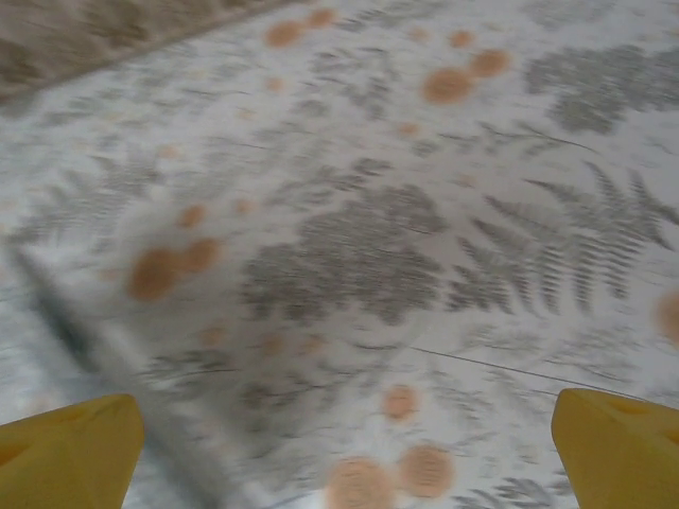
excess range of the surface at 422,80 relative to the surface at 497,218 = 65 mm
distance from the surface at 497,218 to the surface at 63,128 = 434 mm
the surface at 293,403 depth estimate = 262 mm
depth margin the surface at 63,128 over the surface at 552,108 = 116 mm
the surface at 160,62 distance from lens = 436 mm
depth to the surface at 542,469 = 220 mm
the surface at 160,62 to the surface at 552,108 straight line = 385 mm
